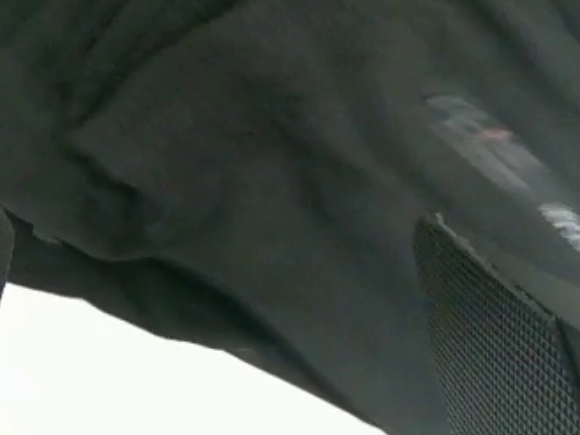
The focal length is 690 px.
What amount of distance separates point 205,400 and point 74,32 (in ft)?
0.544

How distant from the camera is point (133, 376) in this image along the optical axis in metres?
0.294

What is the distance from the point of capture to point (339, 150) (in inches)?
9.89

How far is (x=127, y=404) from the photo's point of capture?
0.972 feet

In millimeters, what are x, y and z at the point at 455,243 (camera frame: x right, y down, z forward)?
(30, 4, 129)

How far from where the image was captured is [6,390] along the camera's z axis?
0.930ft

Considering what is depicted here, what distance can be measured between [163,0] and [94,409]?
17.3 centimetres

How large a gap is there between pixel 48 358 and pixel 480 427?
213 millimetres

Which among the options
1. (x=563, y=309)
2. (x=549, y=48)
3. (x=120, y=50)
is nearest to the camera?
(x=563, y=309)

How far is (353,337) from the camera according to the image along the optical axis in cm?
28.4

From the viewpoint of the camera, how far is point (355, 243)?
0.269 m

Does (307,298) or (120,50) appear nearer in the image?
(120,50)

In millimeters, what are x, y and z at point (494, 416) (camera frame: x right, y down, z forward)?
(31, 30, 111)

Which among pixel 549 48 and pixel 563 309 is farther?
pixel 549 48

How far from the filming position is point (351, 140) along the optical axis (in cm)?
25.0

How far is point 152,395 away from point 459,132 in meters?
0.166

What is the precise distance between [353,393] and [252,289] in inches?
2.72

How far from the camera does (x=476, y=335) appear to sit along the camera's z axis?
11.7 centimetres

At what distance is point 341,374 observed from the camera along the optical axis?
0.972 feet

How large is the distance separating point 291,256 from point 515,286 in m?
0.163

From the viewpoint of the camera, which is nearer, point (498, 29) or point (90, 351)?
point (498, 29)

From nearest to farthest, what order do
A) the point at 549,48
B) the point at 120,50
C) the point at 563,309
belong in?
the point at 563,309, the point at 120,50, the point at 549,48

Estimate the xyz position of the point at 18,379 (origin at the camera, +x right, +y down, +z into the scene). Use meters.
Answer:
(-0.112, 0.067, 0.284)
